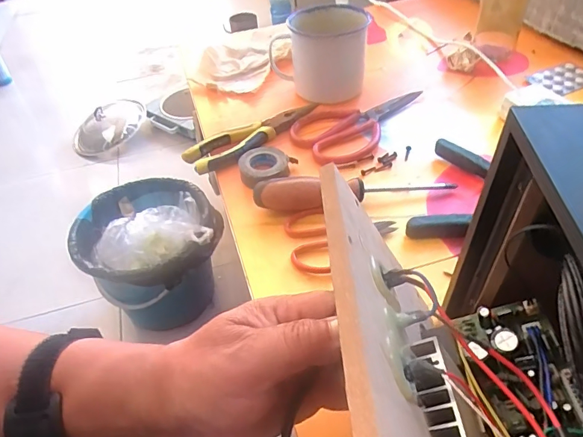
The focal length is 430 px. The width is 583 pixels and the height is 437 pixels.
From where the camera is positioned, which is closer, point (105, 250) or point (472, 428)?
point (472, 428)

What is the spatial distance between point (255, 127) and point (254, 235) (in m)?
0.17

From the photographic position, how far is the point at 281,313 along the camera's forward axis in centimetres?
23.5

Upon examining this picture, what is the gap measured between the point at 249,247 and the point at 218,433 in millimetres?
217

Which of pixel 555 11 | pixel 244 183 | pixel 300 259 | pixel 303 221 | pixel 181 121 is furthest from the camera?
pixel 181 121

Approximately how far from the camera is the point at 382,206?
0.45 m

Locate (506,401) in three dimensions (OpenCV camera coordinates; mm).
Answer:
(127, 108, 259)

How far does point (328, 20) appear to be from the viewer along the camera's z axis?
0.56 m

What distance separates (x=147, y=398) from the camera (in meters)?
0.23

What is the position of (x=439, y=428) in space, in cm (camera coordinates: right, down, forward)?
(6.6, 9.3, 19.3)

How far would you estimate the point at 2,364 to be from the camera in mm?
262

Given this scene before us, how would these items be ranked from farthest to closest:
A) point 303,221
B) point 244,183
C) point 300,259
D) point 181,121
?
1. point 181,121
2. point 244,183
3. point 303,221
4. point 300,259

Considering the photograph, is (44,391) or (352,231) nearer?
(352,231)

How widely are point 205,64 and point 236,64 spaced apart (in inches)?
1.91

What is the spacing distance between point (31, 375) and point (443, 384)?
231mm

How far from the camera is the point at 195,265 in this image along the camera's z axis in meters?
0.84

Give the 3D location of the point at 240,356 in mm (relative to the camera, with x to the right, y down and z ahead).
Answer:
(-25, 67, 211)

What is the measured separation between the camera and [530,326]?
0.27 meters

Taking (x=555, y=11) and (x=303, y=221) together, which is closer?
(x=303, y=221)

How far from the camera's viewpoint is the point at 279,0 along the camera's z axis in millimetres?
1042

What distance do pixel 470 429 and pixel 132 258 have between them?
735 mm

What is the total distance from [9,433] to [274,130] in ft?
1.33

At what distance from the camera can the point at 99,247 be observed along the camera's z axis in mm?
897
